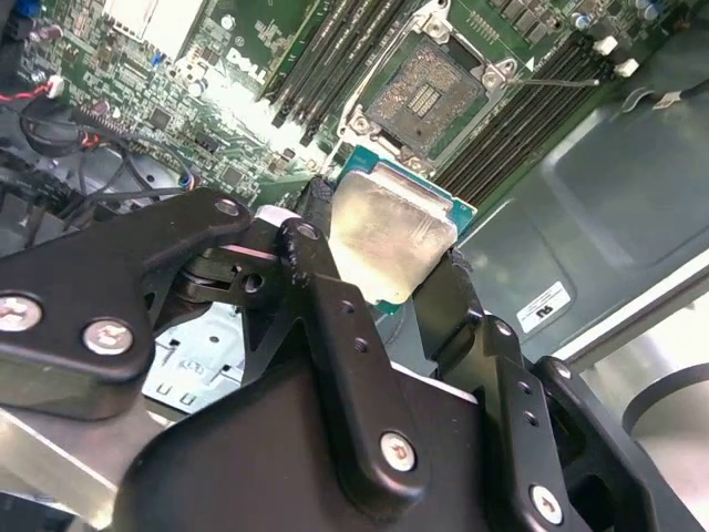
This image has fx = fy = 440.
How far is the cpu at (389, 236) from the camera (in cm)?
14.9
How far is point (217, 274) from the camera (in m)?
0.102
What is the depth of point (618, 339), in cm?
19.1
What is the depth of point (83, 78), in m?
0.274
